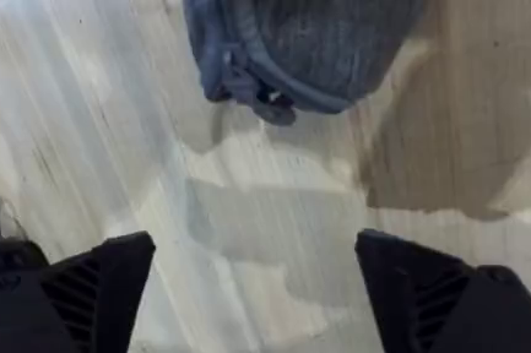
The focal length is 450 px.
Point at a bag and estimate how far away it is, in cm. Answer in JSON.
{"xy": [291, 54], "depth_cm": 13.5}
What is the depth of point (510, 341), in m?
0.13
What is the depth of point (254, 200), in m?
0.25
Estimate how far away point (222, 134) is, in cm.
23.4
